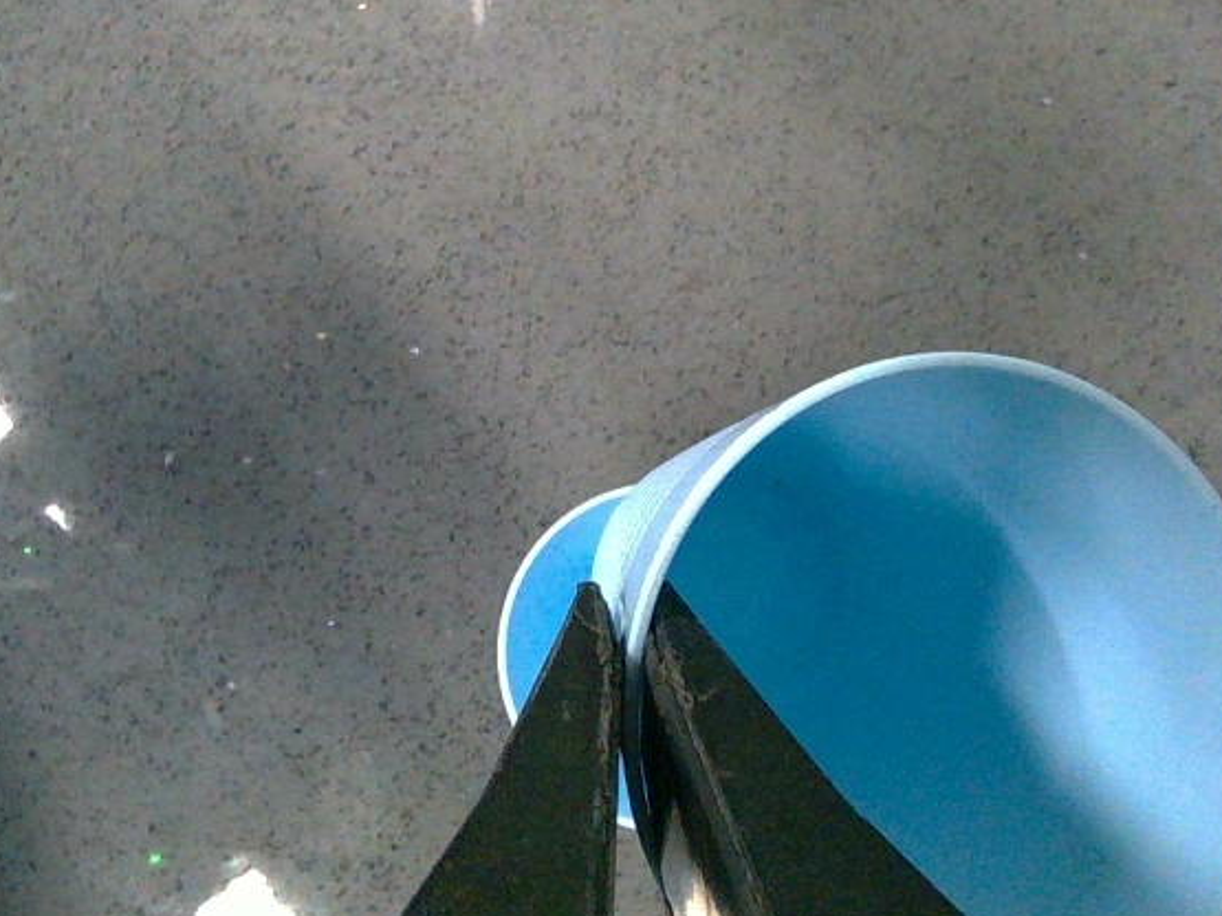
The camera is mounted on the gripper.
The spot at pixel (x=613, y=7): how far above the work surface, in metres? 0.000 metres.
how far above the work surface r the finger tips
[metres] 0.182 metres.
